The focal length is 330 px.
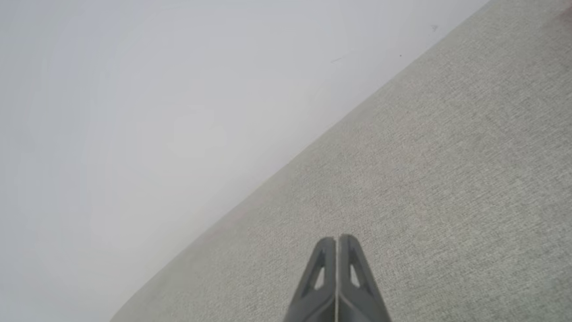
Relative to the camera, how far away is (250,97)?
1.967 feet

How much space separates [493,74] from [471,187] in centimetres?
11.1

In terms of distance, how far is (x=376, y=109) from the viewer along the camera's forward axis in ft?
1.135

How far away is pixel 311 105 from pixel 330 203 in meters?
0.346

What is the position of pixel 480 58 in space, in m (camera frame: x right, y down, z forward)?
(0.170, -0.090, 0.272)

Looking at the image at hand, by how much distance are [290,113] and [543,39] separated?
0.428 m

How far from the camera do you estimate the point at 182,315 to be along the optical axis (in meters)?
0.366

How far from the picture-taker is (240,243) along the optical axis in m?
0.372

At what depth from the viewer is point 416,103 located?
0.970ft

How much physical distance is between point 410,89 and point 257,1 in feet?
1.005

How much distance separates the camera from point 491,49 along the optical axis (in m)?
0.270

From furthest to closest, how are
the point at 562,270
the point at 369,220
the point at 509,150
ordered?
the point at 369,220
the point at 509,150
the point at 562,270

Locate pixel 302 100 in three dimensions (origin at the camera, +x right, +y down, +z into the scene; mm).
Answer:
(31, -107, 601)

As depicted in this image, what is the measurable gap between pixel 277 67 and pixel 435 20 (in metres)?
0.268

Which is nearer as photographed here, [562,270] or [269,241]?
[562,270]

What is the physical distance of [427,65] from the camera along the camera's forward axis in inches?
13.23

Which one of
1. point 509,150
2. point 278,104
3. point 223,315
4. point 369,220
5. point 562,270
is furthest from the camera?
point 278,104

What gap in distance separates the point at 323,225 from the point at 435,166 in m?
0.105

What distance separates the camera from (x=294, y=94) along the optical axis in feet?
1.957

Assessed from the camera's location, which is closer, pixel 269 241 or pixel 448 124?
pixel 448 124

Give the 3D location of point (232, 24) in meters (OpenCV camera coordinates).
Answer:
(-0.080, -0.209, 0.537)

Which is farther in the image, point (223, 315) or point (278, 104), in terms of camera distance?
point (278, 104)

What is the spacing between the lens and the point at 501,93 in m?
0.222
